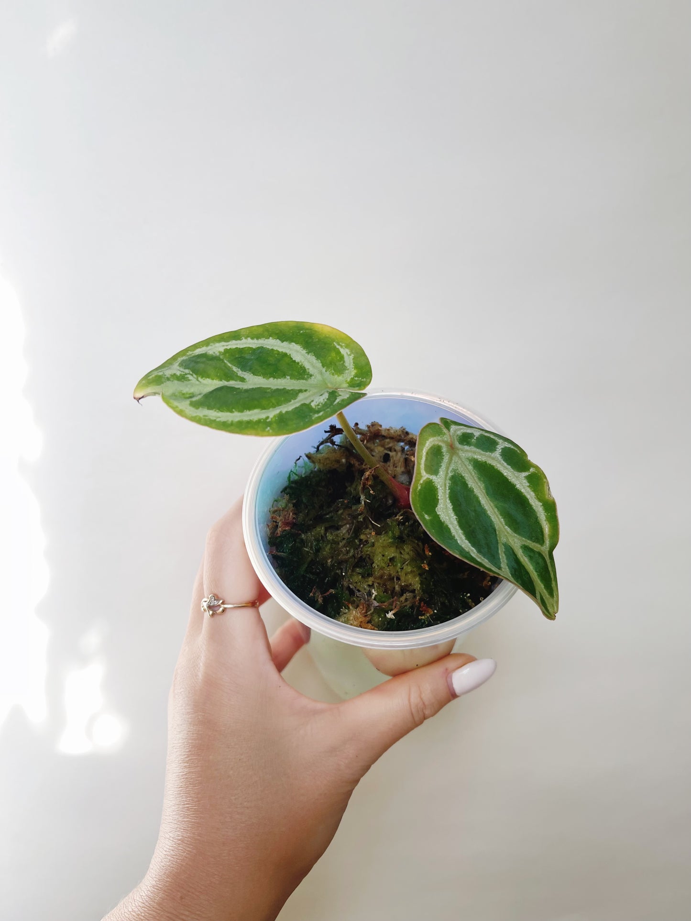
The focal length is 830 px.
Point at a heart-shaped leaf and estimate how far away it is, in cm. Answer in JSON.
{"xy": [263, 378], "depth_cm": 24.3}
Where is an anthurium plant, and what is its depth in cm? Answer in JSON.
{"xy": [447, 454], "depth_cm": 24.6}
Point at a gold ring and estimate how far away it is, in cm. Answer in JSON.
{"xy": [221, 605], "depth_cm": 31.1}
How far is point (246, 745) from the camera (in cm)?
29.4
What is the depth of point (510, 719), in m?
0.38
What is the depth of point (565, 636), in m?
0.39
